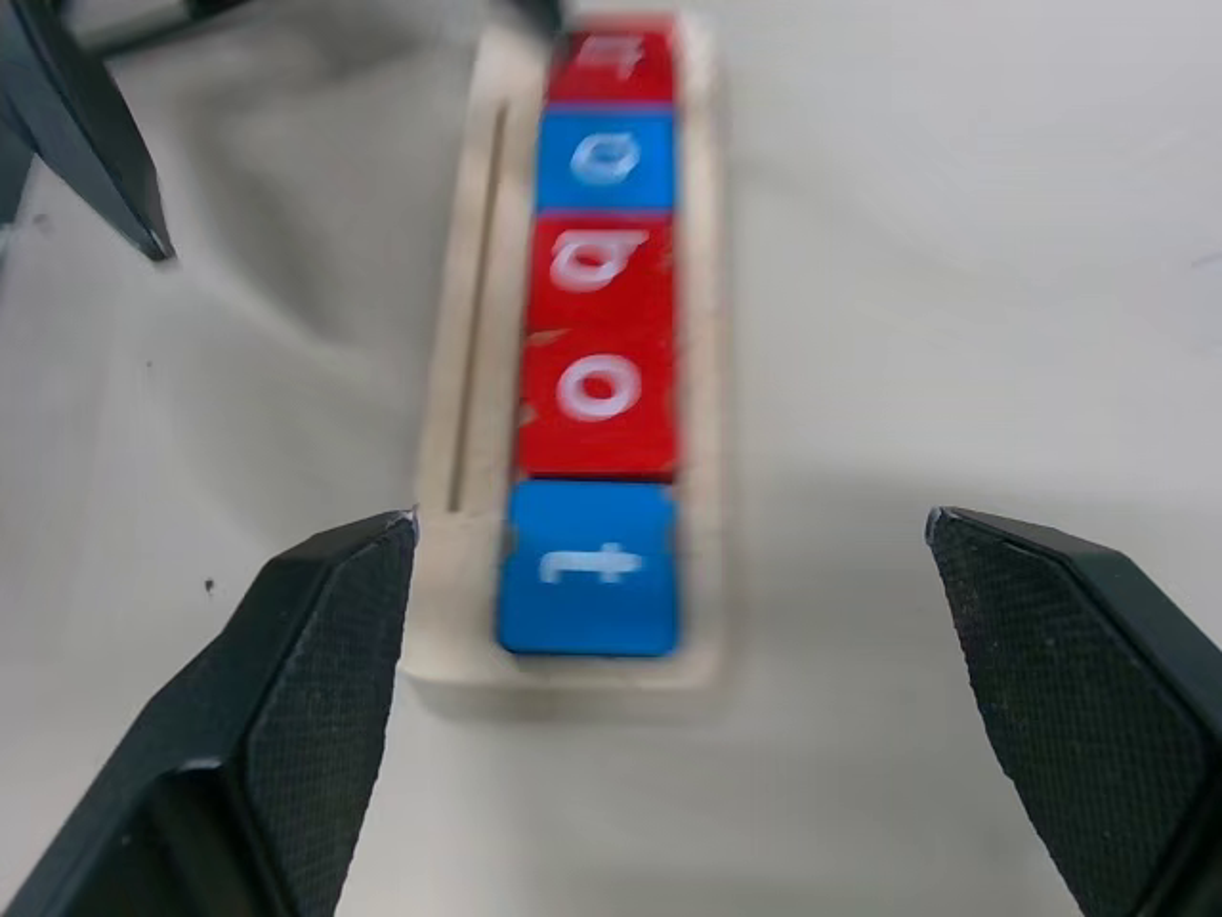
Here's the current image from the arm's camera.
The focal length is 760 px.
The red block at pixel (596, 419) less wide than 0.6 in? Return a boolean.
false
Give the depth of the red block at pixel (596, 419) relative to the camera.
I'd say 0.167 m.
